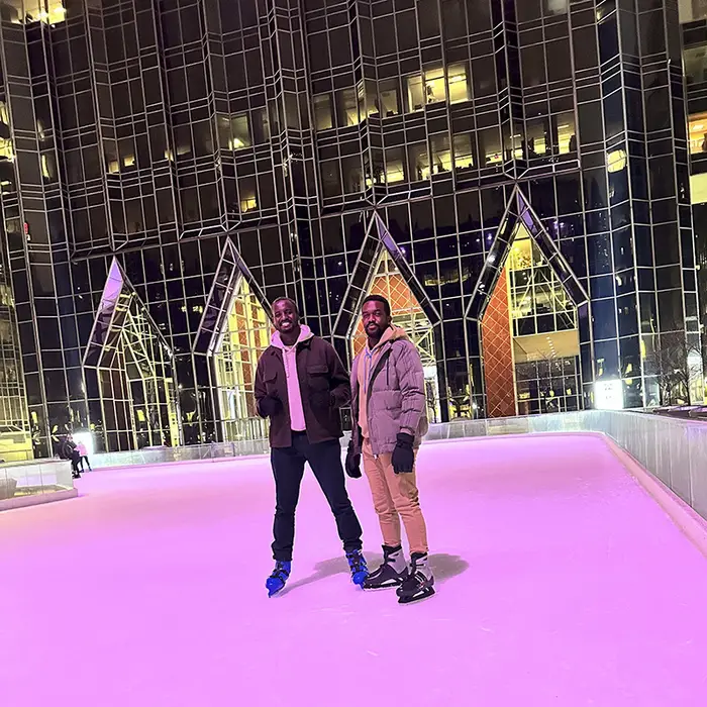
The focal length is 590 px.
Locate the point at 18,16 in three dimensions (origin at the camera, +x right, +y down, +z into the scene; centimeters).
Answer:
(-1374, -1383, 2431)

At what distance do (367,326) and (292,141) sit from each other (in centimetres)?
1991

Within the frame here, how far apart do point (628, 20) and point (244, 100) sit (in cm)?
1371

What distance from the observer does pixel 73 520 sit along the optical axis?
7754 millimetres

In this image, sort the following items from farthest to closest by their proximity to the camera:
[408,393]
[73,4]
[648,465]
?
[73,4] > [648,465] > [408,393]

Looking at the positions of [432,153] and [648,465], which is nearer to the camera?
[648,465]

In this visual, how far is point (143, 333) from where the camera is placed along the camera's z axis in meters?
25.2

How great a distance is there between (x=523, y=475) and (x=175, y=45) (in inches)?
891

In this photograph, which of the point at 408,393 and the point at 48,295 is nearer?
the point at 408,393

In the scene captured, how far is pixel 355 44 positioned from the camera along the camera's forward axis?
2172cm

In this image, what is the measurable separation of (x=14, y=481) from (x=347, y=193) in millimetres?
15499

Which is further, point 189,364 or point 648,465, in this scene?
point 189,364

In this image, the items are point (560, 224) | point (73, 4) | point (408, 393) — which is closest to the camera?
point (408, 393)

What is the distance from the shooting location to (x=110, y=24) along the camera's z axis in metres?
23.9

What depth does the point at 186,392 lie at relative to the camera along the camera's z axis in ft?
76.4

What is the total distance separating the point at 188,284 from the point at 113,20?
36.6 ft

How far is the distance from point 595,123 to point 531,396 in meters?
11.8

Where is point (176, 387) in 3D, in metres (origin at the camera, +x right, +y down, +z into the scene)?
(-7.01, 1.34, 23.44)

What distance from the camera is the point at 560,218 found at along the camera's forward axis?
66.5 feet

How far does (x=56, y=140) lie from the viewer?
24.2 m

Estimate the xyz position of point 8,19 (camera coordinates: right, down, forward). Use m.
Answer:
(-14.06, -13.61, 24.14)

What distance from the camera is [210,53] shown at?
74.7 ft

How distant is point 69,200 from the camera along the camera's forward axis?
24281 mm
